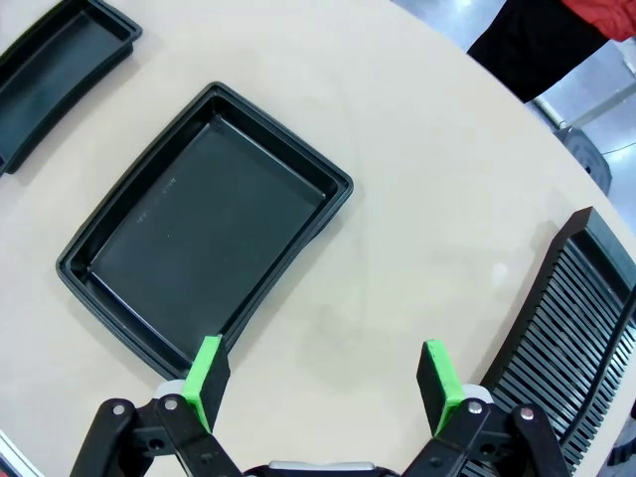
**Need the camera-distance difference: the spot at <567, 105> minus the spot at <600, 393>. [centimetres] Roughly is fine. Answer in a sentence.**
Along the optical axis, the spot at <567, 105> is offset behind the spot at <600, 393> by 120 centimeters.

**farther from camera: the spot at <278, 289> or the spot at <337, 20>? Answer in a sentence.**
Between the spot at <278, 289> and the spot at <337, 20>, the greater distance from the camera belongs to the spot at <337, 20>.

**Give me the depth of the spot at <168, 63>. [centimetres] Roughly is fine. Tell me briefly.**
The camera depth at the spot at <168, 63> is 28 centimeters.

**What is the depth value of the spot at <464, 232>, in centimetres? Roughly is fine. Answer in a sentence.**
The camera is separated from the spot at <464, 232> by 29 centimeters.

**What distance is the spot at <329, 109> from the camera at, in centimetres? Roughly is fine. Tell me briefly.**
The spot at <329, 109> sits 29 centimeters from the camera.

**What's the as-the-crow-flies distance from the spot at <567, 105> to the spot at <464, 232>, in centimetres? Roughly is fine. Answer in a sentence.**
The estimated distance from the spot at <464, 232> to the spot at <567, 105> is 186 centimeters.

